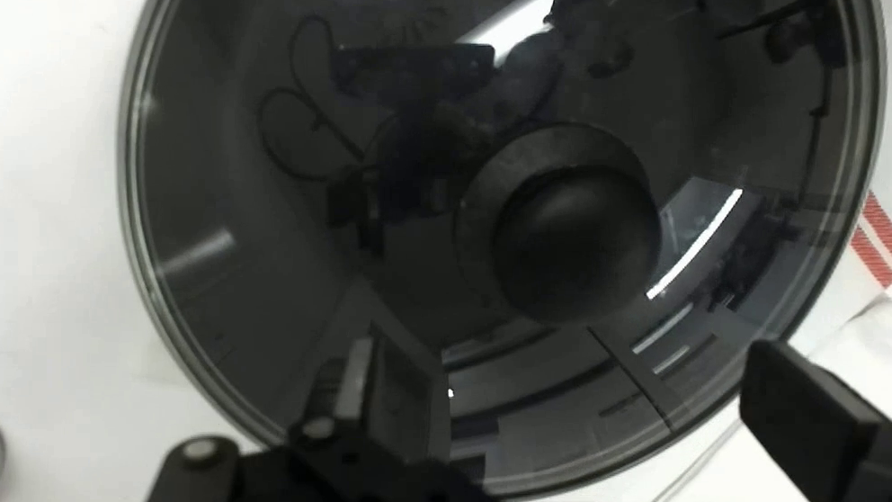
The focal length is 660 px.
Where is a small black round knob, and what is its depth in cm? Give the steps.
Pixel: (576, 231)
Edge pixels: (492, 252), (659, 239)
Apparent size = √((659 − 492)² + (252 − 239)²) = 168 px
Physical size ≈ 4.8 cm
Depth = focal length × physical size ÷ apparent size = 660 × 4.8 ÷ 168 = 18.9 cm
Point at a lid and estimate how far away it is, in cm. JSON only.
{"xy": [396, 103], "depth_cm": 29.4}
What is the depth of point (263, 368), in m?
0.26
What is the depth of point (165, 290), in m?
0.23
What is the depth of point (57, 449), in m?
0.34
